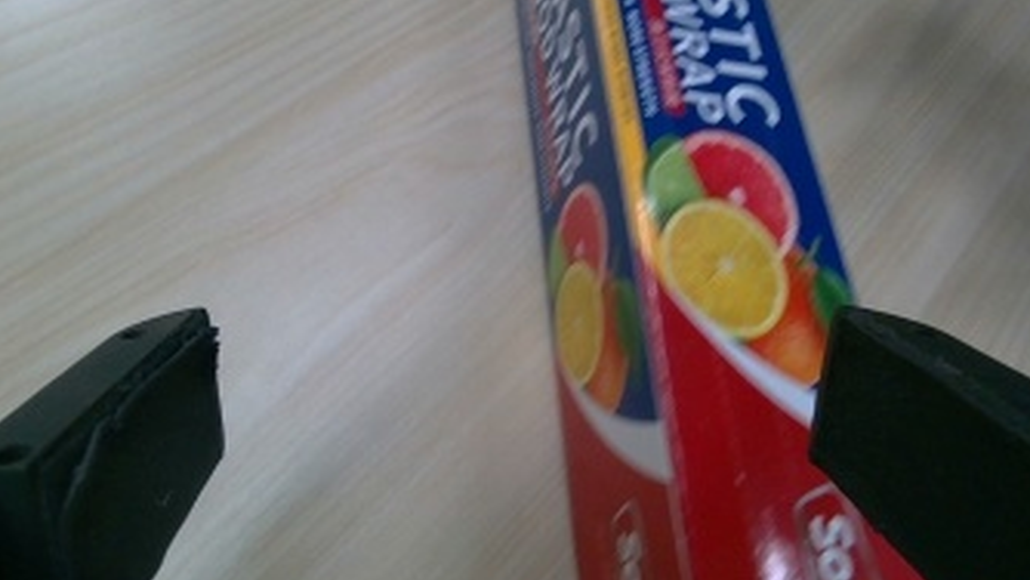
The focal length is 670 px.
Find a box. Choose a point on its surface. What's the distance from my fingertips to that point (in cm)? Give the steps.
Where the fingertips would meet: at (507, 337), depth ≈ 11.4 cm
Box: at (704, 266), depth ≈ 13.5 cm
Ahead = object depth − fingertip depth = 13.5 − 11.4 = 2.1 cm
Right of the fingertips ≈ 4.2 cm
Down from the fingertips ≈ -1.3 cm
Distance = √(ahead² + right² + down²) = √(2.1² + 4.2² + (-1.3)²) = 4.9 cm
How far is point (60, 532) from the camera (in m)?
0.06
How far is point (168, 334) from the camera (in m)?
0.09
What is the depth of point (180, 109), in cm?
19.1
